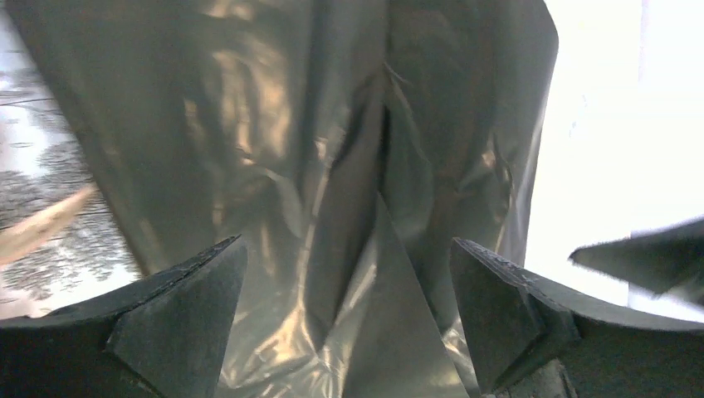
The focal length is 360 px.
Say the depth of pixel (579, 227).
Its depth is about 0.554 m.
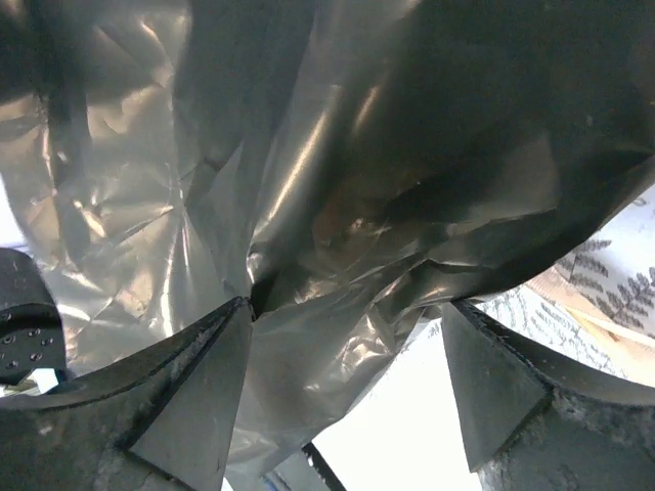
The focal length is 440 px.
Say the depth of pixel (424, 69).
Its depth is about 0.132 m.
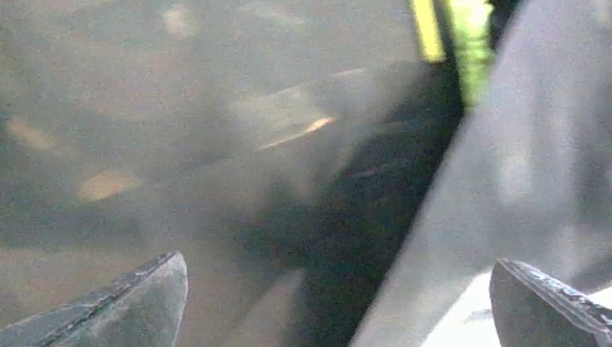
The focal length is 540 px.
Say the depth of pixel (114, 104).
Its depth is about 0.197 m.
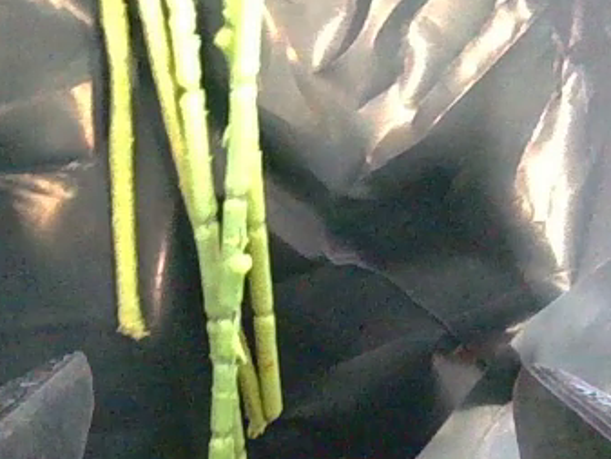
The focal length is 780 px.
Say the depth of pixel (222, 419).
Its depth is about 0.174 m.
